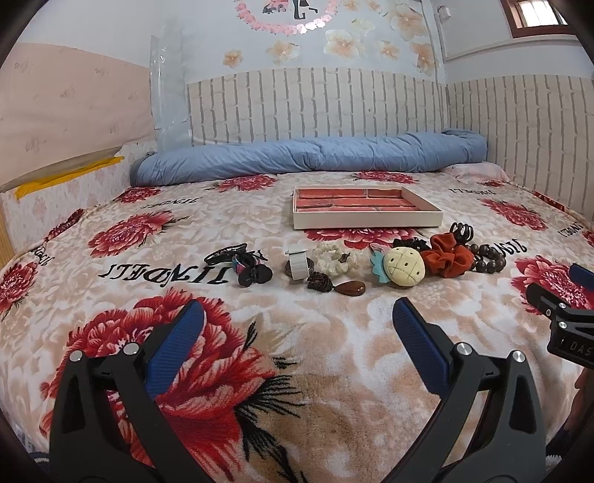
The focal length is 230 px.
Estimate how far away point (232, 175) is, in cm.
100.9
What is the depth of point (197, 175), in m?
0.99
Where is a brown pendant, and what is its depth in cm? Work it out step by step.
Location: (353, 287)
Edges: (333, 288), (365, 288)
Size in pixels = 365 - 333 = 32 px
Physical size ~ 4.0 cm
Distance from the camera = focal length * physical size / size in pixels = 230 * 4.0 / 32 = 28.8 cm
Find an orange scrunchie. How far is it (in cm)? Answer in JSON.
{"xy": [448, 260], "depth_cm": 25.5}
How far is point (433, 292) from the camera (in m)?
0.24
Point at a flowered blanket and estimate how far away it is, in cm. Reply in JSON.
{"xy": [297, 384], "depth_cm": 15.8}
